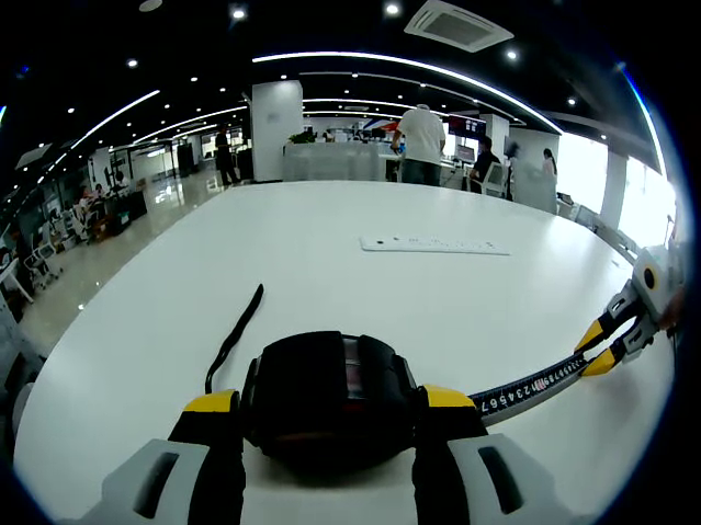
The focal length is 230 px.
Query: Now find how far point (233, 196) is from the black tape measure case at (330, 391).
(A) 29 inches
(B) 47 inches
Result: A
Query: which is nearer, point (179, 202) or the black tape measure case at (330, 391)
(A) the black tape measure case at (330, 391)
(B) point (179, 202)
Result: A
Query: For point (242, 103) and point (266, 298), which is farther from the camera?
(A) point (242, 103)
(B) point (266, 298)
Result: A
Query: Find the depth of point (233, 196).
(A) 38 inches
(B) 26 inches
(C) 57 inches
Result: B
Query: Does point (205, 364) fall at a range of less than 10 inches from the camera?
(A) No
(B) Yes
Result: B
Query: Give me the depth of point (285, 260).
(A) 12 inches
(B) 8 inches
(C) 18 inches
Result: A
